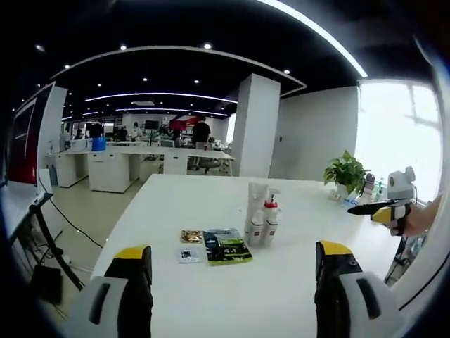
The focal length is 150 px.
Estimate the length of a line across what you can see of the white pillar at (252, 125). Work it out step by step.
Actual size ≈ 86.4 cm
Opposite edges: (235, 123), (276, 128)
Size in the image = √((276 - 235)² + (128 - 123)²) = 41 px
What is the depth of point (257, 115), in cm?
271.3
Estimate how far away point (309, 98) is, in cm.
271.2
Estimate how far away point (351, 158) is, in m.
0.888
